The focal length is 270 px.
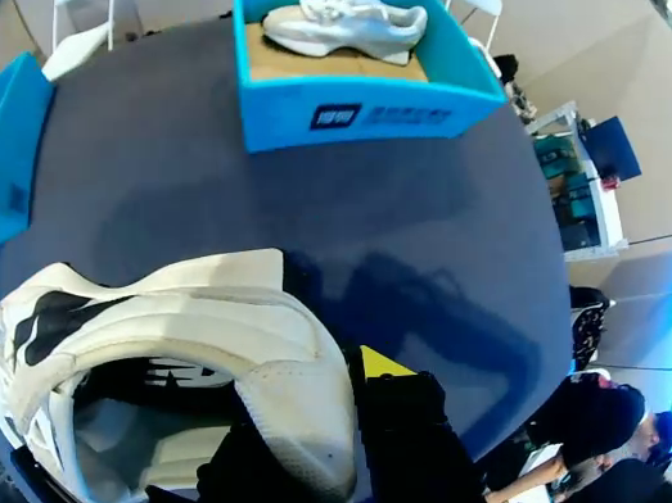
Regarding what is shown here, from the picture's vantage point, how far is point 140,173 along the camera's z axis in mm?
285

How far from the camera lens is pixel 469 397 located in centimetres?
38.2

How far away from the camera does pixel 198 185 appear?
30.9 centimetres

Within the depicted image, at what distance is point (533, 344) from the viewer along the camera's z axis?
0.445 metres

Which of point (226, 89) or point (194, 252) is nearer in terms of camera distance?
point (194, 252)

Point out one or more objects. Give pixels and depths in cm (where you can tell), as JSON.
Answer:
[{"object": "blue shoebox", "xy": [350, 119], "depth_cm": 31.0}, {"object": "shoe", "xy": [171, 344]}]

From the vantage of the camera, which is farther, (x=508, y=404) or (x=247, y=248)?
(x=508, y=404)

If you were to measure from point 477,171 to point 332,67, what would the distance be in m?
0.323

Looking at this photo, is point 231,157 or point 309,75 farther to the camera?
point 309,75

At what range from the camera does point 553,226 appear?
51.3cm

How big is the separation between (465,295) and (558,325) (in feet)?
1.199

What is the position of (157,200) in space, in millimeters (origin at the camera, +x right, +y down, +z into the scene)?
(-231, -65, 290)

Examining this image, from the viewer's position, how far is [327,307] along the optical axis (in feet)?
1.105

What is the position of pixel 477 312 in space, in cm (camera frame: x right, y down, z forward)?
(23.7, 10.4, 40.4)

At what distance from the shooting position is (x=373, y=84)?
0.239 m

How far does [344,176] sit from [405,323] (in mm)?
224

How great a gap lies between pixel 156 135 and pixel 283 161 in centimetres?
19.6

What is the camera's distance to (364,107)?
0.934 ft
